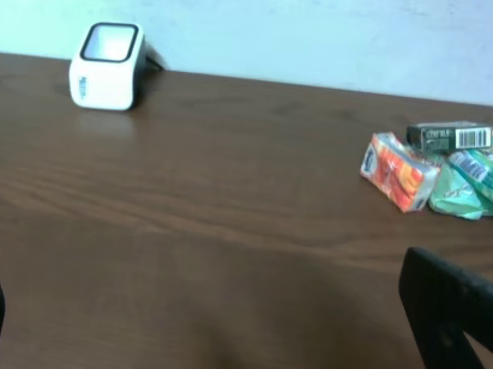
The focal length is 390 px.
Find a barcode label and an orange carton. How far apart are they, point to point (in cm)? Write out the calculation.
Barcode label: at (473, 137), depth ≈ 37.9 cm
Orange carton: at (395, 169), depth ≈ 38.3 cm
Gap in the image plane ≈ 8.2 cm
Depth gap = 38.3 - 37.9 = 0.4 cm
Total distance = sqrt(gap in the image plane^2 + depth gap^2) = sqrt(8.2^2 + 0.4^2) = 8.2 cm
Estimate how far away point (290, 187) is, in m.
0.423
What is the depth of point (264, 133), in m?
0.506
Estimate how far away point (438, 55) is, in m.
0.555
